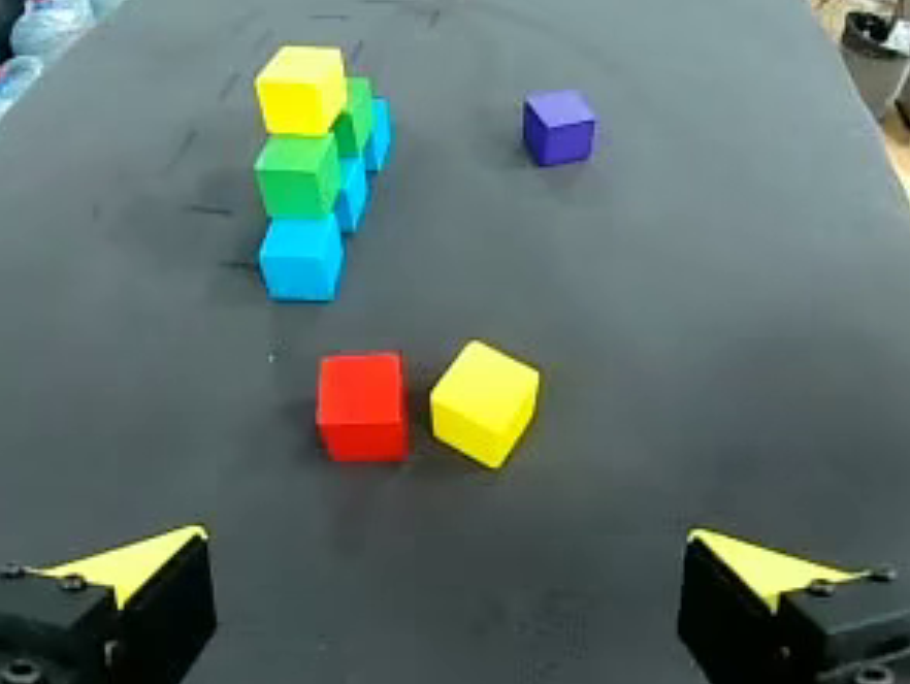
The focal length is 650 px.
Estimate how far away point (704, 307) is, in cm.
29.4
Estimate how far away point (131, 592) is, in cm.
7.7
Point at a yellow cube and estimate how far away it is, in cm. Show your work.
Pixel: (481, 403)
Edge pixels: (459, 451), (506, 357)
Size in the image = √((506 - 459)² + (451 - 357)²) = 105 px
Real size ≈ 4.0 cm
Distance from the camera = focal length × real size / size in the image = 650 × 4.0 / 105 = 24.8 cm
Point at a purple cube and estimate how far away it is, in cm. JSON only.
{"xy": [555, 116], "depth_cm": 34.4}
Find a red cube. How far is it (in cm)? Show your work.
Pixel: (363, 413)
Edge pixels: (362, 357), (362, 459)
Size in the image = 459 - 357 = 102 px
Real size ≈ 4.0 cm
Distance from the camera = focal length × real size / size in the image = 650 × 4.0 / 102 = 25.5 cm
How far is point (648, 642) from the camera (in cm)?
20.1
